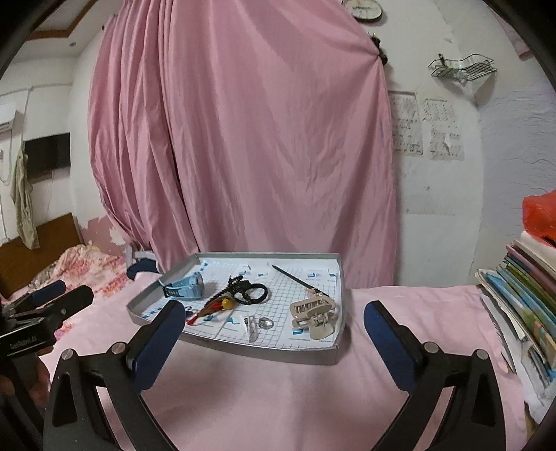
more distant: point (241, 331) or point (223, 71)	point (223, 71)
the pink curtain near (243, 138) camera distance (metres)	0.819
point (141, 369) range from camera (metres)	0.058
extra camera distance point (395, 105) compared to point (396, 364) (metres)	0.562
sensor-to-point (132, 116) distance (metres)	0.778
